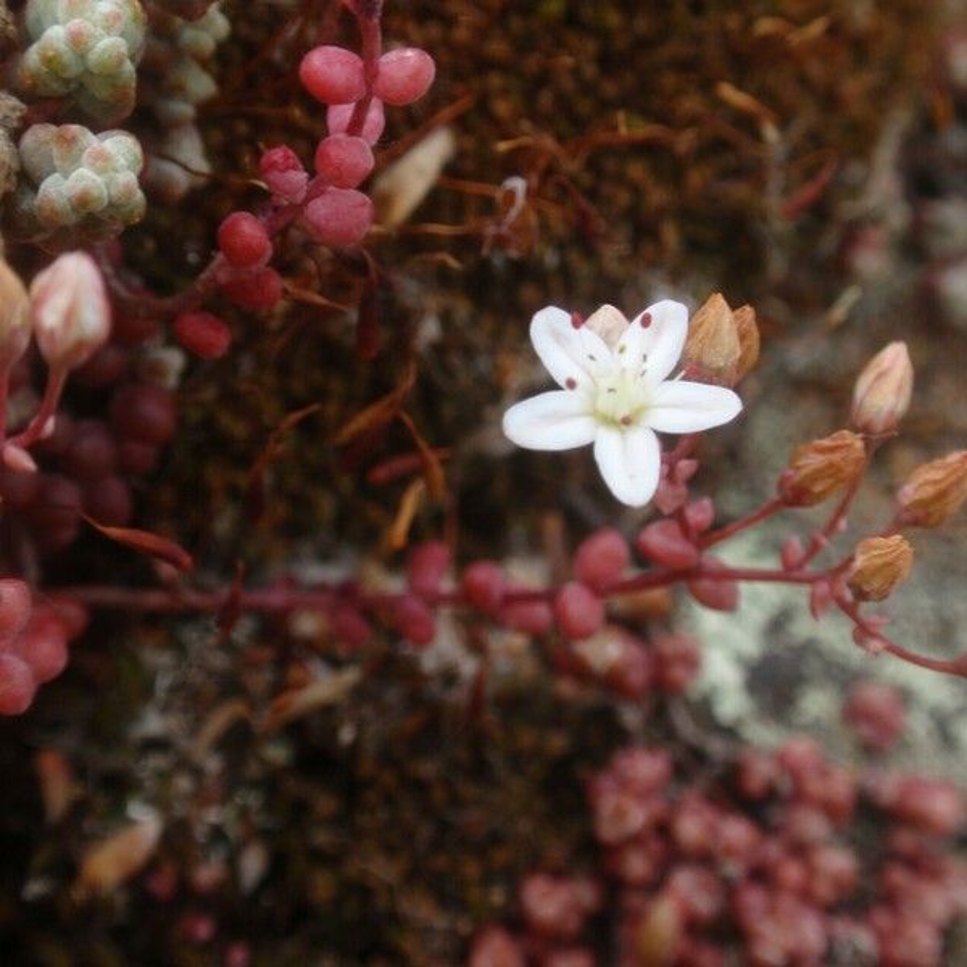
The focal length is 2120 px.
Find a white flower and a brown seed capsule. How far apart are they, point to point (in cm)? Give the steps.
White flower: pixel (616, 394), depth ≈ 11.2 cm
Brown seed capsule: pixel (714, 342), depth ≈ 11.0 cm
Difference in the image plane ≈ 0.6 cm
Depth difference = 11.2 − 11.0 = 0.2 cm
Distance = √(difference in the image plane² + depth difference²) = √(0.6² + 0.2²) = 0.6 cm
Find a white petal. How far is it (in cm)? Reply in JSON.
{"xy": [690, 406], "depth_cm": 10.9}
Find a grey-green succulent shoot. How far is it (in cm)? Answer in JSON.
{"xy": [78, 184], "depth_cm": 10.6}
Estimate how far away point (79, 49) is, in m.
0.106
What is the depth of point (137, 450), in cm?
12.7
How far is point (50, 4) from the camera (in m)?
0.108
